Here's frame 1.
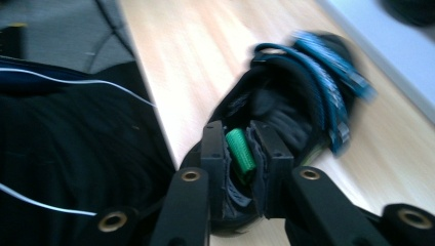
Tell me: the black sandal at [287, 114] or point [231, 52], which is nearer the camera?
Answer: black sandal at [287, 114]
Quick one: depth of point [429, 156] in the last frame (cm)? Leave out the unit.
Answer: 18.0
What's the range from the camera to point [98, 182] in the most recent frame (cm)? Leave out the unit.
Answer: 24.0
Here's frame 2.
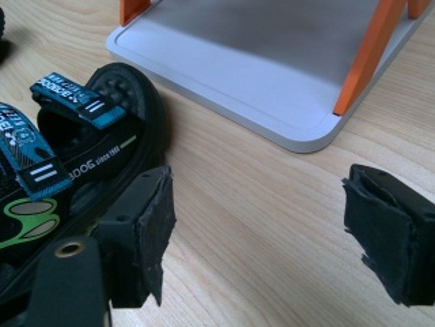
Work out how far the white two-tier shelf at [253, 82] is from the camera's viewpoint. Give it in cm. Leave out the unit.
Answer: 21.7
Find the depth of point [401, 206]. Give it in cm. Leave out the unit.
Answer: 7.2
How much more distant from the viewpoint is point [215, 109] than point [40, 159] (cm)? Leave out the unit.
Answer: 7.3
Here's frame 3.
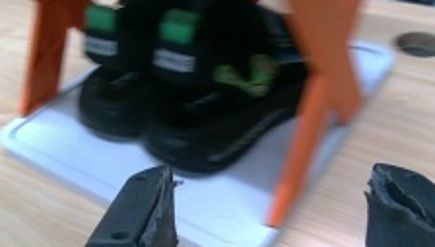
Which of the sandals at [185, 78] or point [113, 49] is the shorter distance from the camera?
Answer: sandals at [185, 78]
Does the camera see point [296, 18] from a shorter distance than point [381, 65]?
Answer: yes
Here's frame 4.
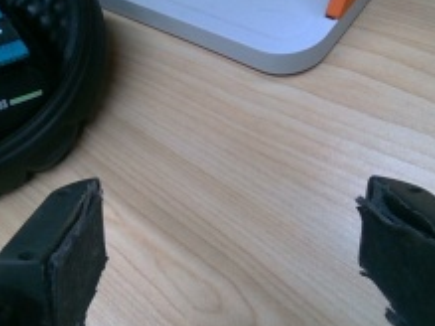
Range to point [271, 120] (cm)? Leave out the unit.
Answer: 18.9
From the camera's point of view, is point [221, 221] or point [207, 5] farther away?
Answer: point [207, 5]
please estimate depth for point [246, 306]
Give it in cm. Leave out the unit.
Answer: 15.0
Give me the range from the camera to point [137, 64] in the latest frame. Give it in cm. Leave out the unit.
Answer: 21.9
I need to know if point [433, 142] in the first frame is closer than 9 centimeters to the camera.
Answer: no
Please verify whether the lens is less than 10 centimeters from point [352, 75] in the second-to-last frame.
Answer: no
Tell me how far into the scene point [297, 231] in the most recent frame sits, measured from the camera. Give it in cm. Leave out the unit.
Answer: 16.2
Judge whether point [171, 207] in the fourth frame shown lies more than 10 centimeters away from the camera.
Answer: yes
